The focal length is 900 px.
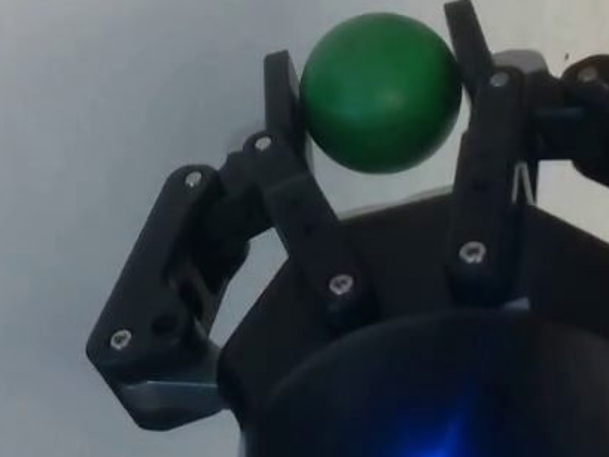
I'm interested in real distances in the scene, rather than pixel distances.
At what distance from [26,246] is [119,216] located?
5.4cm

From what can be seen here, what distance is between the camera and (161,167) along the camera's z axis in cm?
42.6

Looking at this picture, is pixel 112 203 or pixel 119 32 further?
pixel 112 203

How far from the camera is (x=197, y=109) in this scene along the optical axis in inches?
15.95

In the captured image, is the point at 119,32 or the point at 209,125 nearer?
the point at 119,32

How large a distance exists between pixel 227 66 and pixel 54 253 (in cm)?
14.5

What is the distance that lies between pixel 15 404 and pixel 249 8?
295mm

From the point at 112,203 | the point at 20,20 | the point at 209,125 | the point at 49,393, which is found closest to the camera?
the point at 20,20

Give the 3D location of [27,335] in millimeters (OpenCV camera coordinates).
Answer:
(-153, 59, 500)

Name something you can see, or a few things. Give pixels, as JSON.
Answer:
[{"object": "green ball", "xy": [378, 91]}]

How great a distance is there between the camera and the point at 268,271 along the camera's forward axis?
0.466m

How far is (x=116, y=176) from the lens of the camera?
0.430 meters

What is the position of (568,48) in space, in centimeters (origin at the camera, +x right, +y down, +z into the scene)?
(11.1, -7.6, 38.5)

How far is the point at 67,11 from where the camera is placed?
0.375 meters

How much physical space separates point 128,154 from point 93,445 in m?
0.225

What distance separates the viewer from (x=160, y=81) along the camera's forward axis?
39.6 centimetres

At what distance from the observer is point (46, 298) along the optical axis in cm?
48.2

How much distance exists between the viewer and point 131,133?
414 millimetres
